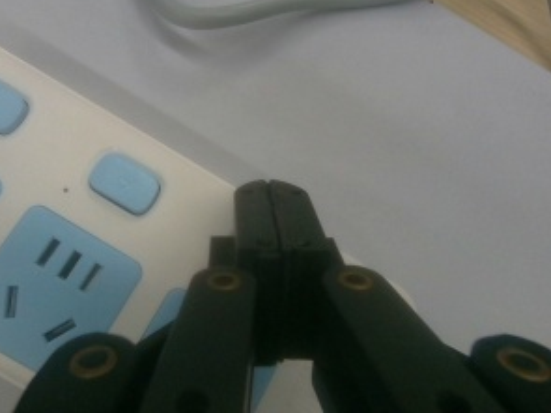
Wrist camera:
need width of the small blue switch
[centimeters] Answer: 1.2 centimeters
Estimate the true distance between the small blue switch at (x=124, y=184) and the power strip at (x=23, y=236). [centimeters] Answer: 2.8 centimeters
